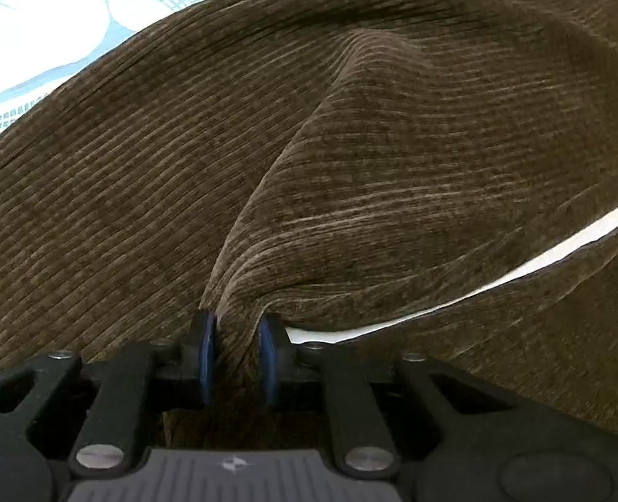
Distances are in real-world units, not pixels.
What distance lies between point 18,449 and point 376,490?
0.05m

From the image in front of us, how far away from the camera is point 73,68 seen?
0.801 feet

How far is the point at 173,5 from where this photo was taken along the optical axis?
268 mm

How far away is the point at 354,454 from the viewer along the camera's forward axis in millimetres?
65

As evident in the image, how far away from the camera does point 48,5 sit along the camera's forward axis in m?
0.26

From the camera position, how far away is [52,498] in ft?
0.16

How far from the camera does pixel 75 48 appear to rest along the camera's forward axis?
25.0 centimetres

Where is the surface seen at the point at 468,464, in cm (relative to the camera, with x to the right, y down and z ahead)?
(2.5, 3.3, 6.2)

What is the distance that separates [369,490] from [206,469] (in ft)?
0.08

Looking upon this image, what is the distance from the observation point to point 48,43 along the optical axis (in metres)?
0.25

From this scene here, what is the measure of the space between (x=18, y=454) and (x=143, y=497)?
0.02 m

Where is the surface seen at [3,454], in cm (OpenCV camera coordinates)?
(-4.4, 3.2, 5.3)

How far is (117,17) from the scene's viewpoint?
26.1 centimetres

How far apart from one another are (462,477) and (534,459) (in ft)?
0.04

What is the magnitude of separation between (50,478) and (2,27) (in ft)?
1.12

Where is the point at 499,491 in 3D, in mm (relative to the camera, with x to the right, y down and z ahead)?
(29, 35, 55)

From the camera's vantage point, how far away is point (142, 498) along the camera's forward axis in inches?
2.05
